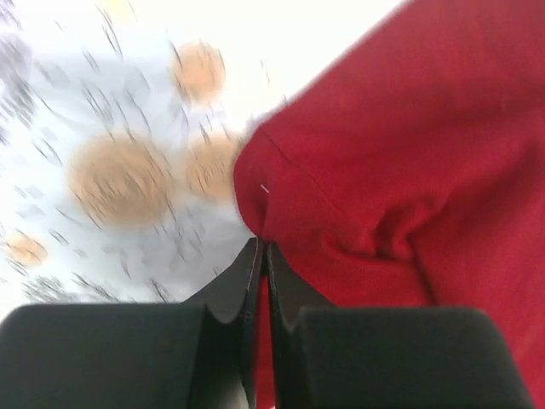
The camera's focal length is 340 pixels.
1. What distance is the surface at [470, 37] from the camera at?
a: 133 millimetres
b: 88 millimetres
a
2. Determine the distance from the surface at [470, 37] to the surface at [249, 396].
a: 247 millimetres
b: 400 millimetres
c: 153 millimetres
c
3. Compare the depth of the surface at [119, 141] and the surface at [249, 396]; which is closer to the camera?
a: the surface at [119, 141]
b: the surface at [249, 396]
b
